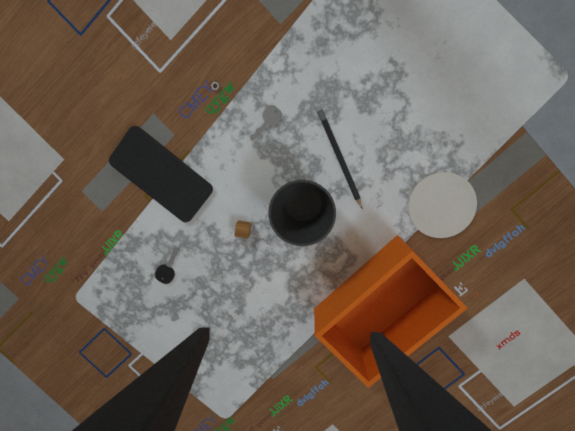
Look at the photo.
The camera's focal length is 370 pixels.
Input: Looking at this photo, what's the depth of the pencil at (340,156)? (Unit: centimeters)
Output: roughly 50.0 cm
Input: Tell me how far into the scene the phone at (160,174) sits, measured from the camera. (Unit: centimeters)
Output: roughly 52.0 cm
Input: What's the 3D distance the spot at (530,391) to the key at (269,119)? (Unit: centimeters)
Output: roughly 55.3 cm
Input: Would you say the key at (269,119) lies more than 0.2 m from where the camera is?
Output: yes
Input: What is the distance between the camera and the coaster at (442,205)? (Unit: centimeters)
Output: roughly 50.8 cm
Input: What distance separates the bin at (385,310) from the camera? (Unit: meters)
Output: roughly 0.543 m
